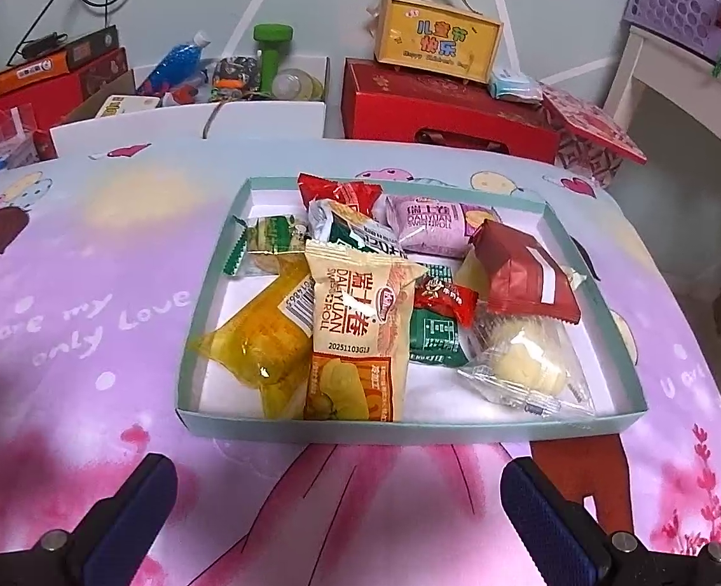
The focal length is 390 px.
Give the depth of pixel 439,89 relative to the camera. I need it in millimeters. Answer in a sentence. Relative to the camera, pixel 439,89 sits at a depth of 559 mm.
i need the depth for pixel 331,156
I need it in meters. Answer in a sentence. Pixel 331,156 sits 0.428 m from the camera.
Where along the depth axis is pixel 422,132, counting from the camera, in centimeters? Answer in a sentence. Pixel 422,132 appears at a camera distance of 51.9 cm.
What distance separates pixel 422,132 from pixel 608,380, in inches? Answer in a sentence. Measured point to point, pixel 422,132 and pixel 608,380 are 16.2 in apart.
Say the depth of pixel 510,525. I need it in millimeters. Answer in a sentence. The range from the camera to pixel 510,525 is 171 mm.
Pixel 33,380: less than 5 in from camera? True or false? False
